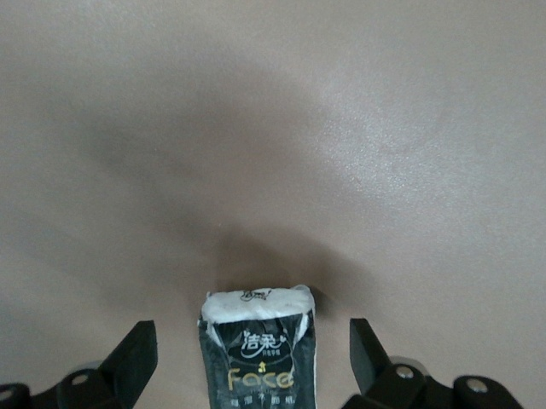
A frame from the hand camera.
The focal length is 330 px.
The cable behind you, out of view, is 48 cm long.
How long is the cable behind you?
The cable behind me is 48 cm long.
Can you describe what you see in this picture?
A dark printed package with a white top sits between two black gripper fingers, against a plain pale surface with soft shadows on it.
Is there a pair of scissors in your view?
No, there isn't.
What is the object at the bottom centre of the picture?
It is a dark package with a white top and printed lettering on its front.
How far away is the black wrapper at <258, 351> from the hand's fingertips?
approximately 2.5 centimetres
